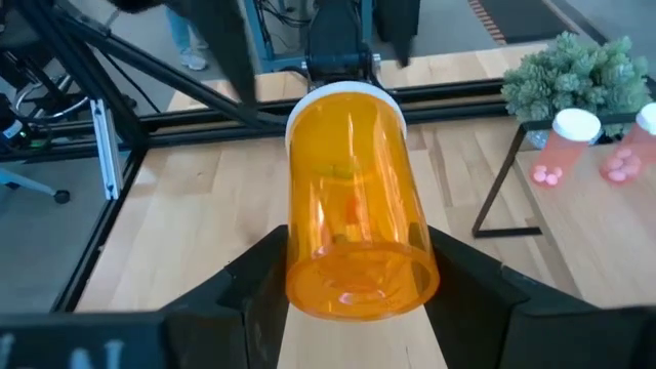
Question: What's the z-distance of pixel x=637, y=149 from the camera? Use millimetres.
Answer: 240

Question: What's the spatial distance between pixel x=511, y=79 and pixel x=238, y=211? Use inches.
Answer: 16.5

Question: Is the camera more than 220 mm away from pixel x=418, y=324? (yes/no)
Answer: Yes.

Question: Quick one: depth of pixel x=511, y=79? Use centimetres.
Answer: 44.8

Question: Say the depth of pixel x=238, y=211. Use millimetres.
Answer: 471

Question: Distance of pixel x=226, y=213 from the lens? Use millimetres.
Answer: 472

